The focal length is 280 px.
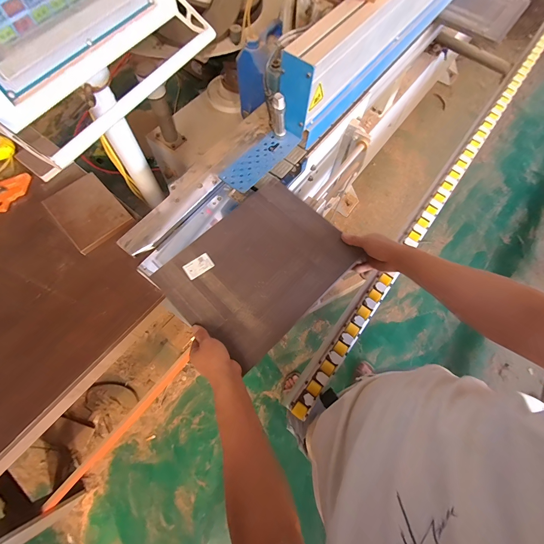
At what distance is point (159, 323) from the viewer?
1.459 meters

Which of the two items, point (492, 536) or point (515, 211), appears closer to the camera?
point (492, 536)

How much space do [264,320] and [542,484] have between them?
1.435 feet

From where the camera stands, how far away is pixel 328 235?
0.647 m

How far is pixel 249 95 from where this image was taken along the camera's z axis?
3.215 ft

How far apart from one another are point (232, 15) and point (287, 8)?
301mm

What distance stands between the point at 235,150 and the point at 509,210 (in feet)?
6.284

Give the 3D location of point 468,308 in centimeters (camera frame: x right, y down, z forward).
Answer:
(32.3, 6.1, 46.1)

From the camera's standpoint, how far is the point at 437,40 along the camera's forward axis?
4.525 ft

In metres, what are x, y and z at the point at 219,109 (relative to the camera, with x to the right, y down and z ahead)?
(-0.232, -0.719, 1.240)

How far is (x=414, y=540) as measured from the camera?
208 millimetres

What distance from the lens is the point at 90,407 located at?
4.242ft

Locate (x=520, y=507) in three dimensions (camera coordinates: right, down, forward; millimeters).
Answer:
(168, 159, 190)

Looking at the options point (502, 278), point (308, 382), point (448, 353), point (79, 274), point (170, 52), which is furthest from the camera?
point (448, 353)

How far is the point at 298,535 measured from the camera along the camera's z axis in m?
0.362

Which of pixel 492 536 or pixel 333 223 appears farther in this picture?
pixel 333 223

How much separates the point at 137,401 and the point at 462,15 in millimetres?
2046

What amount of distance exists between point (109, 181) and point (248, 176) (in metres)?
1.004

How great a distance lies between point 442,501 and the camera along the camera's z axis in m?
0.220

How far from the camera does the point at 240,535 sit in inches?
13.74

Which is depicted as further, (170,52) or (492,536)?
(170,52)

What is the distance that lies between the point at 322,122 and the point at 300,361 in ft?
3.506

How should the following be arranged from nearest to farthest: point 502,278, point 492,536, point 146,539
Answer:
point 492,536 < point 502,278 < point 146,539
